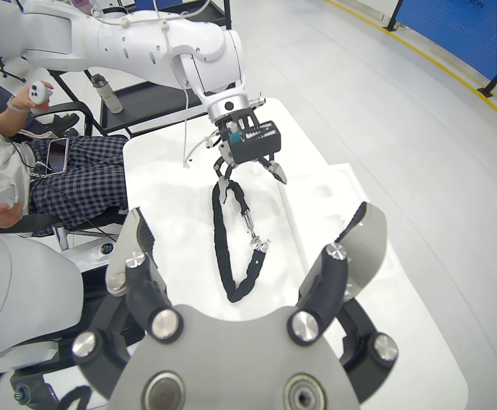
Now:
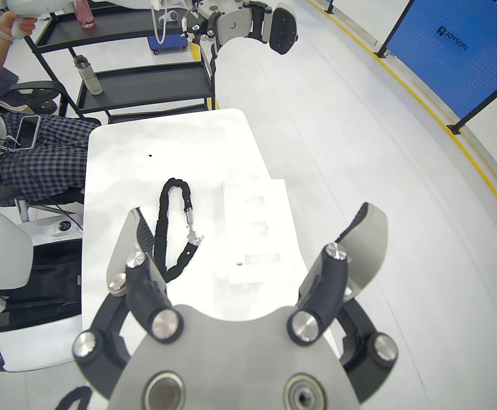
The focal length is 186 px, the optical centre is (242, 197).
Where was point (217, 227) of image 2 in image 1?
[282, 228]
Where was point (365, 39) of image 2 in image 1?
[370, 16]
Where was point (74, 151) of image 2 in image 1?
[108, 168]
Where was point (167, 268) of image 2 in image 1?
[237, 282]
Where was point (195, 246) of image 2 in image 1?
[263, 253]
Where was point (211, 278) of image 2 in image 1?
[290, 289]
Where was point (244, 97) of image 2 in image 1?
[259, 94]
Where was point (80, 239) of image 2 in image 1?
hidden
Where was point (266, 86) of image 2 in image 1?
[280, 79]
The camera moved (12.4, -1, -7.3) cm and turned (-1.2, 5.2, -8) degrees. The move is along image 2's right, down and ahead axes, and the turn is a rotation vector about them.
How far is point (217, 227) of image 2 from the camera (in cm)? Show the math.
Same point in image 1: (282, 228)
Lens distortion: small
With the camera's turn undone = (282, 228) rotated by (1.2, -5.2, 8) degrees = (260, 228)
Parallax in x = 260 − 217 = 43 px
Pixels from centre = 260 − 242 = 18 px
Depth = (focal length × move right − pixels from centre × move ahead) / parallax = (186 × 12.4 − 18 × (-7.3)) / 43 = (2306.4 − (-131.4)) / 43 = 2437.8 / 43 = 56.7 cm
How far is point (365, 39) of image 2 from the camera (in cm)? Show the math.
Same point in image 1: (370, 16)
Lens distortion: too large to triangulate
Estimated depth ≈ 249.8 cm
